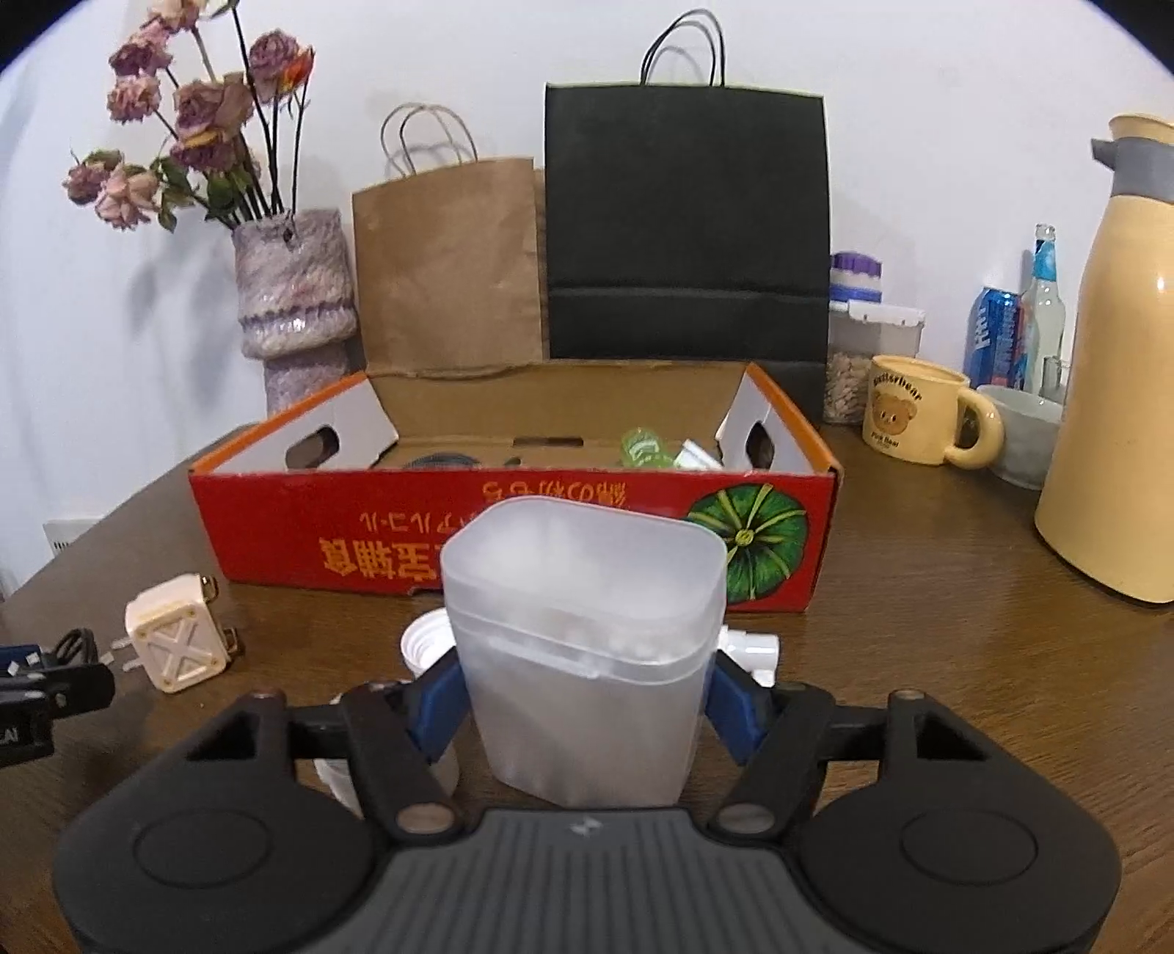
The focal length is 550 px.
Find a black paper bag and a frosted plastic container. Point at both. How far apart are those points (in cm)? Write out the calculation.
Black paper bag: at (687, 200), depth: about 40.3 cm
Frosted plastic container: at (585, 617), depth: about 10.0 cm
Gap across the image: about 31.2 cm
Depth gap = 40.3 - 10.0 = 30.3 cm
Total distance = sqrt(gap across the image^2 + depth gap^2) = sqrt(31.2^2 + 30.3^2) = 43.5 cm
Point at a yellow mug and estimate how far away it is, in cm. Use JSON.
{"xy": [919, 402], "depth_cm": 38.6}
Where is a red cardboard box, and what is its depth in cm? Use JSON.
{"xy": [315, 498], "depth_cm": 23.4}
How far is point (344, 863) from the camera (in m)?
0.045
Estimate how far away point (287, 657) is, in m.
0.219
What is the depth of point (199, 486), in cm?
24.2
